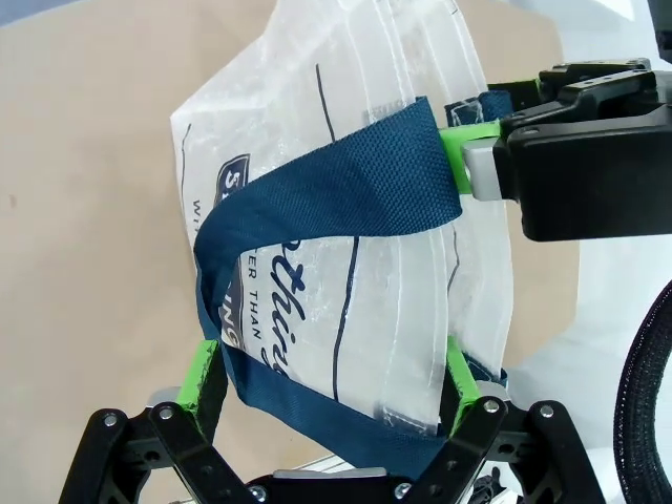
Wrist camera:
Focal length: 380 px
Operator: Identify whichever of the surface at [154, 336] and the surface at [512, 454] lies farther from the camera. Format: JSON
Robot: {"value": "surface at [154, 336]"}
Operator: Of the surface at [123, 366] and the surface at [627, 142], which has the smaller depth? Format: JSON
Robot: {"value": "surface at [627, 142]"}
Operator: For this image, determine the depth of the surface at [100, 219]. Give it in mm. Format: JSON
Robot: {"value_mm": 323}
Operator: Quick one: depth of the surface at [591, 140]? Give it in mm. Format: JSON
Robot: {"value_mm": 77}
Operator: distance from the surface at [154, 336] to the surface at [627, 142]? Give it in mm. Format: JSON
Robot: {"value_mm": 400}
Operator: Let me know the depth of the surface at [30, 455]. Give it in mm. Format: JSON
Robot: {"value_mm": 304}
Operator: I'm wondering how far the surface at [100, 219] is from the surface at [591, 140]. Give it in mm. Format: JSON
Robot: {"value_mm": 378}
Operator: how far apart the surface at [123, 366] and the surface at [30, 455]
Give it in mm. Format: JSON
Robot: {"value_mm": 182}
